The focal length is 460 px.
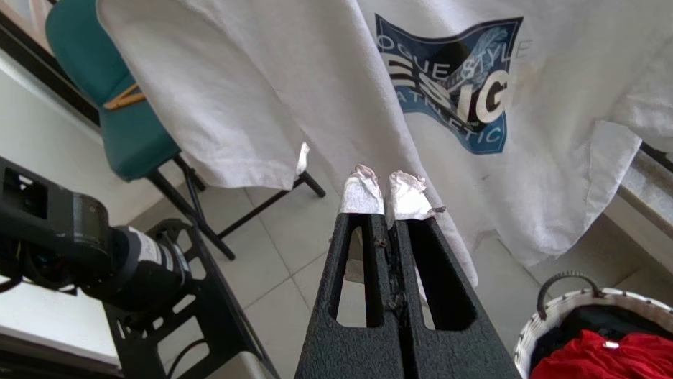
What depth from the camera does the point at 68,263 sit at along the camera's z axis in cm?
45.4

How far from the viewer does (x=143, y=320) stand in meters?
0.553

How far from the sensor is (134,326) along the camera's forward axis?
55.2cm

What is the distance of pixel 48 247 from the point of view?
425 mm

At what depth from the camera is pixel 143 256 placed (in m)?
0.522

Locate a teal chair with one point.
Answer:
(103, 87)

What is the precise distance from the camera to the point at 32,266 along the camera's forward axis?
433mm

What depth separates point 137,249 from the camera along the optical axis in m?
0.516
